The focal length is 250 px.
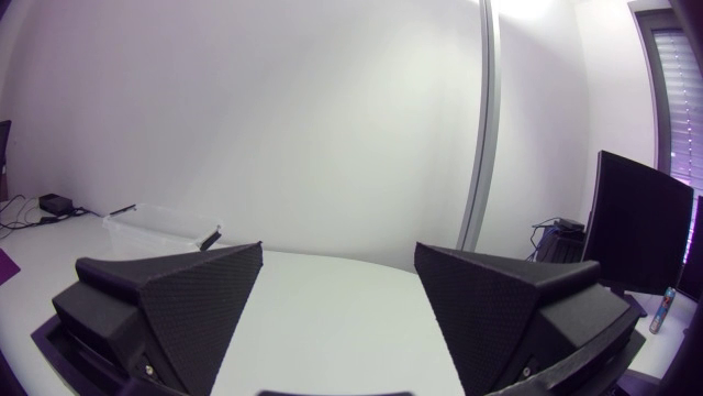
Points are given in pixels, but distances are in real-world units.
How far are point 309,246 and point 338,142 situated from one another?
1.269 ft

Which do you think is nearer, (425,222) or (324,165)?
(324,165)

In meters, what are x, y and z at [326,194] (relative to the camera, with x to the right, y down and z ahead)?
(-0.051, 0.031, 0.863)

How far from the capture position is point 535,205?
3.323 feet

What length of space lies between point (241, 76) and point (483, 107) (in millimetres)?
802

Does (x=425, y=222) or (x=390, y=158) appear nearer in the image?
(x=390, y=158)

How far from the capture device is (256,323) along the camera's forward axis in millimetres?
456

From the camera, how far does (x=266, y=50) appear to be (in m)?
0.74

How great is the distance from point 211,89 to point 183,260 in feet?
2.84

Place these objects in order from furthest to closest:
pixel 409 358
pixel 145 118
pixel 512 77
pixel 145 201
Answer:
pixel 512 77 → pixel 145 201 → pixel 145 118 → pixel 409 358

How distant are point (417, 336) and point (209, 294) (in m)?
0.56

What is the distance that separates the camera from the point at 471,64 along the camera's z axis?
86.3 cm

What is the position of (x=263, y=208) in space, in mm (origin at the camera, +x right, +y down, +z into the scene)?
(-272, 80, 836)

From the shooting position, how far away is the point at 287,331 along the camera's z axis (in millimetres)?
453

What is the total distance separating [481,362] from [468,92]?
1051mm

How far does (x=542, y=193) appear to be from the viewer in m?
1.01

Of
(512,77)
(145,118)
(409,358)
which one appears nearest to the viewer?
(409,358)

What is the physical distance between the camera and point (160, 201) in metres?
0.77

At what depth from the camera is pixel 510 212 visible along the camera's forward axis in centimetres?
98.9

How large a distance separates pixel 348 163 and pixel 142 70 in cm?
90.6

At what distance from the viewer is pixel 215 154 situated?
78.0 cm

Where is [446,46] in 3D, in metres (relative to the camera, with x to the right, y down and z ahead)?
(0.424, -0.559, 0.835)

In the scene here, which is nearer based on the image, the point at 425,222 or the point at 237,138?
the point at 237,138
